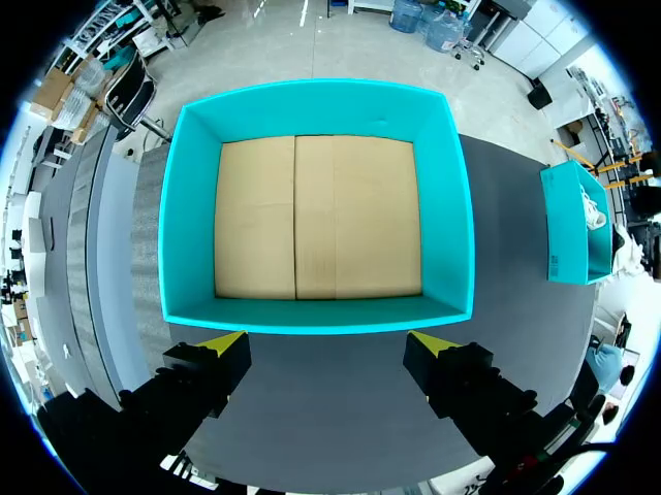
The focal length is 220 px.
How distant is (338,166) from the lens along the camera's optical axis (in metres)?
0.345

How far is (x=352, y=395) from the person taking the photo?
347mm

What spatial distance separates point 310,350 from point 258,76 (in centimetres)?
57.4

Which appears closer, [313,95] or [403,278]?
[313,95]

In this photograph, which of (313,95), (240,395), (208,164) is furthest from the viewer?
(240,395)

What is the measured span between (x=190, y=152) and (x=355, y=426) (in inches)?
22.90

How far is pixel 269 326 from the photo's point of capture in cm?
20.9

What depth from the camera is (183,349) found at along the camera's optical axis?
0.225ft

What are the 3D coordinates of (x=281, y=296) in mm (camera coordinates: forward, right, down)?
(340, -76, 70)

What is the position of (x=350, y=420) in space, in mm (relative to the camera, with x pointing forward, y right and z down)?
(346, 44, 341)

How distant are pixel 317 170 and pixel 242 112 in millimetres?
158

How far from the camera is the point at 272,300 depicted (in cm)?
33.6

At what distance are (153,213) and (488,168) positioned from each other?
2.354ft

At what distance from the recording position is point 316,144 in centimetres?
34.5

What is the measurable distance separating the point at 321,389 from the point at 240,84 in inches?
26.08

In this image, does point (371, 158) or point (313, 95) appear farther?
point (371, 158)

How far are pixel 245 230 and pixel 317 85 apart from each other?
0.248 meters

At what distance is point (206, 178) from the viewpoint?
11.98 inches

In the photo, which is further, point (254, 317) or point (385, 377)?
point (385, 377)

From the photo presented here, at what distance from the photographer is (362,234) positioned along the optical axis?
34.5 cm

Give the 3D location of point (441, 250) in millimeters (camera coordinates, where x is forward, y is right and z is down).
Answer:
(279, 159, -4)

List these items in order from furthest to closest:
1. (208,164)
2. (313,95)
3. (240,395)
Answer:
(240,395), (208,164), (313,95)

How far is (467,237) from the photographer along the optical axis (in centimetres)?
21.5
